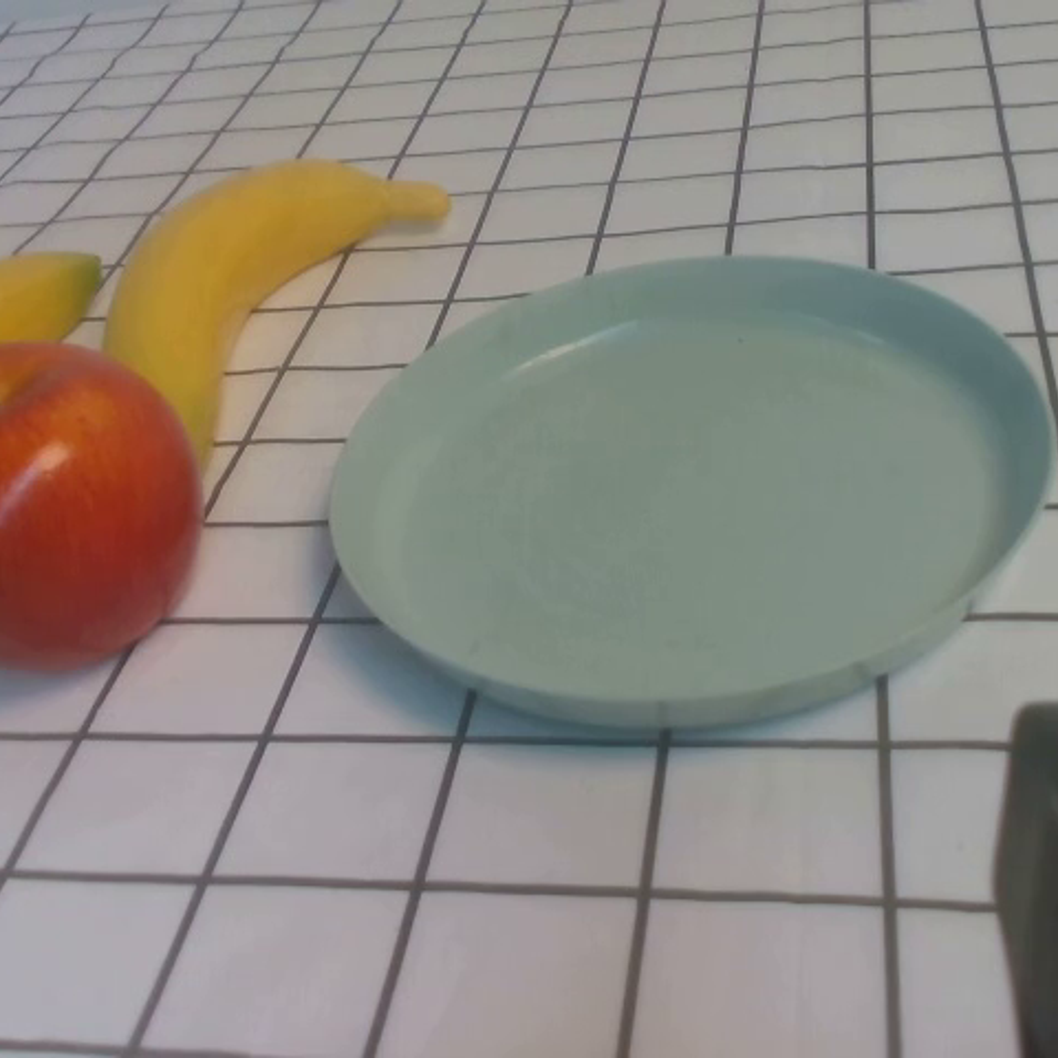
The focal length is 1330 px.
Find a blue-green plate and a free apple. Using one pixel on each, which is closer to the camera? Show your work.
Blue-green plate: at (695, 497), depth ≈ 36.6 cm
Free apple: at (40, 503), depth ≈ 30.5 cm
Comparison: 30.5 < 36.6
Answer: free apple
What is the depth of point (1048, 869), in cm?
8.8
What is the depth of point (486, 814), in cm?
29.6
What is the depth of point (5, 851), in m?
0.307
